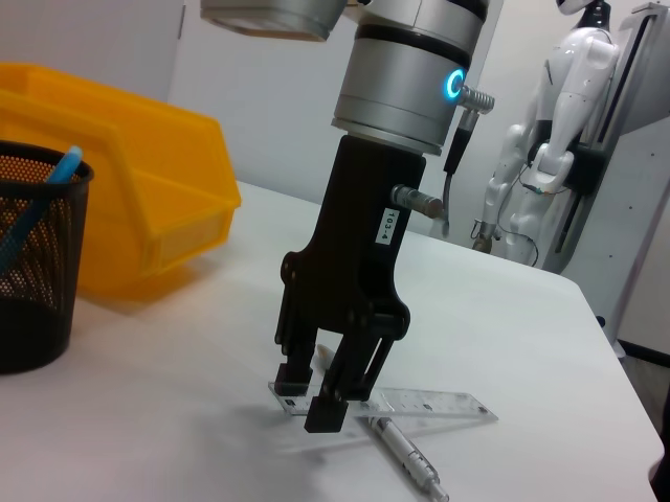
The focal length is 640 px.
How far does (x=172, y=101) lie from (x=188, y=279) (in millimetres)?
474

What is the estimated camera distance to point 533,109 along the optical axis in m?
2.055

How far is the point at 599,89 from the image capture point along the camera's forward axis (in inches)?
69.12

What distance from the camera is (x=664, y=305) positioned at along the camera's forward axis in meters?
2.699

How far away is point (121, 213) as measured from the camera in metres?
0.412

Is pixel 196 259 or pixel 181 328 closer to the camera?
pixel 181 328

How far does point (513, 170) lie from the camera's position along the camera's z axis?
2222 mm

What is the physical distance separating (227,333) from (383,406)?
123 millimetres

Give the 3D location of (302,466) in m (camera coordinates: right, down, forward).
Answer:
(-0.013, 0.107, 0.320)

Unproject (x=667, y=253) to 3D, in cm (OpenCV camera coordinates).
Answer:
(138.8, 0.0, 263.4)

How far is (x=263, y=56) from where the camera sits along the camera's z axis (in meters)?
0.865

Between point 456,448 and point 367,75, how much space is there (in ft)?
0.721

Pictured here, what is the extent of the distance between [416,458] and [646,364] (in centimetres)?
277.1

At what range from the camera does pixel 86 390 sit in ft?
1.107

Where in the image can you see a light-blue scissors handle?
(46,205)

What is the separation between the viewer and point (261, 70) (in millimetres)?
870

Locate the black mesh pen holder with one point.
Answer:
(30, 272)

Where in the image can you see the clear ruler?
[423,404]

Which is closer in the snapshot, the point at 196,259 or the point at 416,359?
the point at 416,359

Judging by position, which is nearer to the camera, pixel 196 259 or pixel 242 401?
pixel 242 401
